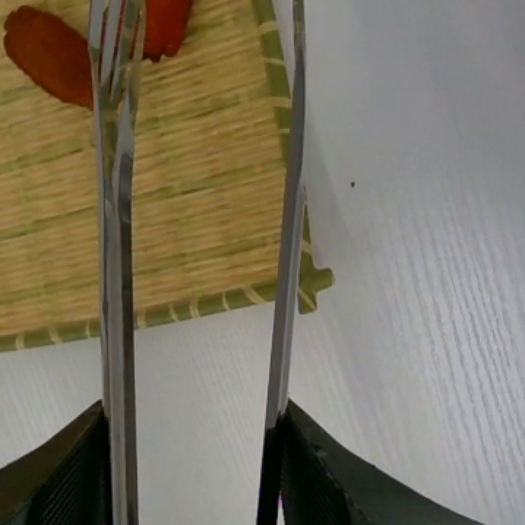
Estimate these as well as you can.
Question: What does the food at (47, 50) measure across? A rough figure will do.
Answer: In reality, the food at (47, 50) is 3 centimeters wide.

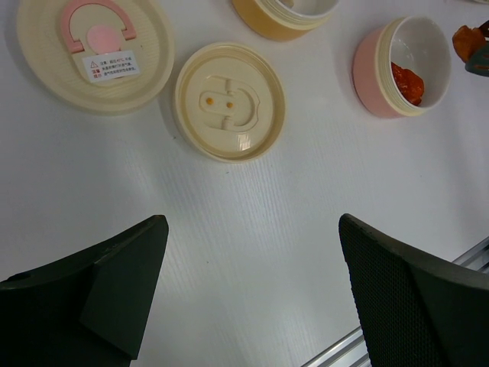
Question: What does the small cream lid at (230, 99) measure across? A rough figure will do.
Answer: In reality, the small cream lid at (230, 99) is 11 centimeters wide.

